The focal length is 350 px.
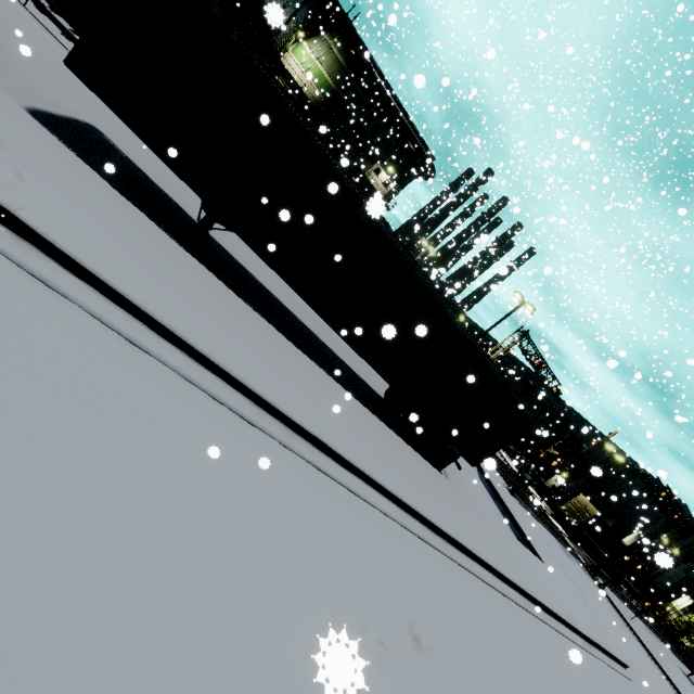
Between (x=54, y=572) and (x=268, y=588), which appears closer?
(x=54, y=572)

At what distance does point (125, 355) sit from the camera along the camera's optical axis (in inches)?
162

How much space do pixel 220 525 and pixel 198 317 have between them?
10.6ft

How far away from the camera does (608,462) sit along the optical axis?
212 feet

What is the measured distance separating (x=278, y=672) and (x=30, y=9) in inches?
660

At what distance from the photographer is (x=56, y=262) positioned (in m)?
4.13

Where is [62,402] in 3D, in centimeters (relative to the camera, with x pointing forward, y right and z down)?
(311, -255, 50)

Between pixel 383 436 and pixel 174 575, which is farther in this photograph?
pixel 383 436

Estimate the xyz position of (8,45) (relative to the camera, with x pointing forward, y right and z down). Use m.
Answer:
(8.11, -7.92, -7.06)

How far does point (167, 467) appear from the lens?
3.52 metres

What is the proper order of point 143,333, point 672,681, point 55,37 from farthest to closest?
point 672,681
point 55,37
point 143,333

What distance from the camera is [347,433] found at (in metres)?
7.27

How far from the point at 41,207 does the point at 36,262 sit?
3.04ft

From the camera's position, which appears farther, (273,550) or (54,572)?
(273,550)

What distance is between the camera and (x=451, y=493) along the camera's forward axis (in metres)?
10.7

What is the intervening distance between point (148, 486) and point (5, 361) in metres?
1.60

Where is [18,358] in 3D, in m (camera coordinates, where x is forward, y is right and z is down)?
(3.07, -2.90, 0.10)

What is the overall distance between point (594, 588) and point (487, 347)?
37.9 m

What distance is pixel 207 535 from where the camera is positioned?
337 cm

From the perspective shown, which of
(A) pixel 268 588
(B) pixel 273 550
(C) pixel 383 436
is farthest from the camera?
(C) pixel 383 436

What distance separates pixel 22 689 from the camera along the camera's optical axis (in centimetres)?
186

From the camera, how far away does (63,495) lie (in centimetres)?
263

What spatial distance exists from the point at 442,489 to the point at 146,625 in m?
9.10
